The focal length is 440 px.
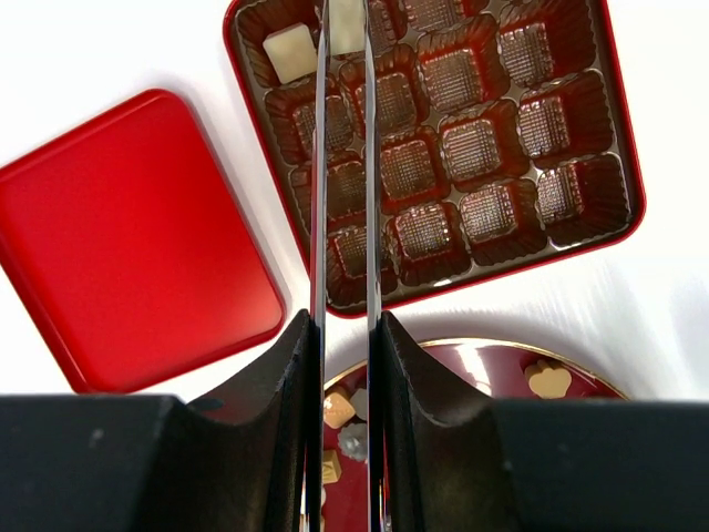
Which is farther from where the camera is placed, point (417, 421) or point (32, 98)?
point (32, 98)

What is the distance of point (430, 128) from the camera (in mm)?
235

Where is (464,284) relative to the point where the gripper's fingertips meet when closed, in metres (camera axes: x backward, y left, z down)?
(-0.094, -0.064, -0.009)

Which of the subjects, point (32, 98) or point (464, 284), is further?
point (32, 98)

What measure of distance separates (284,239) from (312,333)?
0.615 ft

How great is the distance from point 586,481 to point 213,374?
336 mm

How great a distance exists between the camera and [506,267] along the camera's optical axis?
0.24 metres

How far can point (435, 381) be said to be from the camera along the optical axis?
0.09m

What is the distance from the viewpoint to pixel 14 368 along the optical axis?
1.155 feet

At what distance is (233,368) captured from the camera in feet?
1.09

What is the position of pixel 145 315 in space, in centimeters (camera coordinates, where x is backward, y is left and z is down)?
(-32.8, 15.9, 3.6)

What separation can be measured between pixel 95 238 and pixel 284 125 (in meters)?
0.17

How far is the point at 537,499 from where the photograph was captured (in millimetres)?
33

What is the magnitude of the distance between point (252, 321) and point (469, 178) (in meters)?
0.18

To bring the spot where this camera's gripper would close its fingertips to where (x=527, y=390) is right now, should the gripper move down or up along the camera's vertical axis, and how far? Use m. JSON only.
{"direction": "down", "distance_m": 0.068}

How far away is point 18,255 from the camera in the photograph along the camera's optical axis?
327mm

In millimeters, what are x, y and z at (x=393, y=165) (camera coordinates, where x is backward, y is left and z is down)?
(-279, -25, -66)

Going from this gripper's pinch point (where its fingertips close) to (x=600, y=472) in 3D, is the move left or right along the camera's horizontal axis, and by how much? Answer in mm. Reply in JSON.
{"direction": "right", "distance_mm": 21}

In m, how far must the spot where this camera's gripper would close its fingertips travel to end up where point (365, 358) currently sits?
0.17

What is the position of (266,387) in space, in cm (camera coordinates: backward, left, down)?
(-8.4, 1.7, 2.3)

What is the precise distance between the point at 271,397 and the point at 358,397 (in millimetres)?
240

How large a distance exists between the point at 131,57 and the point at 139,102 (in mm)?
30

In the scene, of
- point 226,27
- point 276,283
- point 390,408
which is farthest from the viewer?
point 276,283

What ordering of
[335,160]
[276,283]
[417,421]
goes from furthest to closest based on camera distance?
[276,283] > [335,160] > [417,421]

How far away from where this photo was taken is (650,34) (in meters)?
0.25

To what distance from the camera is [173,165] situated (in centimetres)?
29.9

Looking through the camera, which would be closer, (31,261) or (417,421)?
(417,421)
